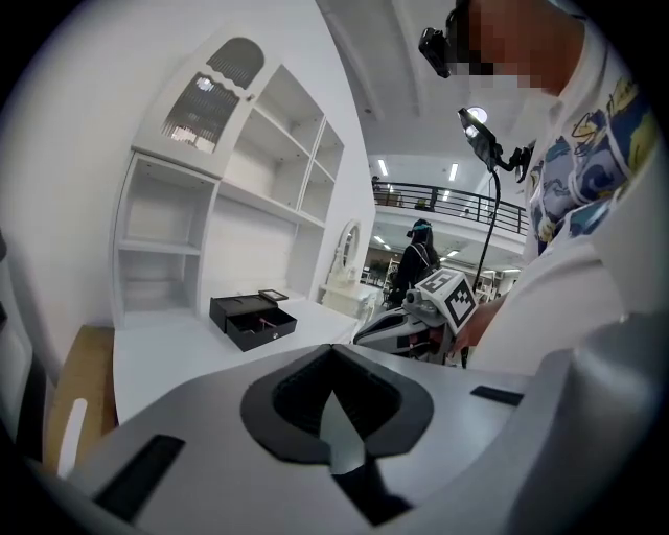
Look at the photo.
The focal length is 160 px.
Prompt: As seen in the photo, which lies farther from the camera: pixel (349,261) or pixel (399,237)?
Response: pixel (399,237)

Prompt: Please report the distance between the lens and pixel (277,228). [meters]
Response: 0.97

Prompt: Need the closer of pixel (396,227) and pixel (296,322) to the camera.
Response: pixel (296,322)

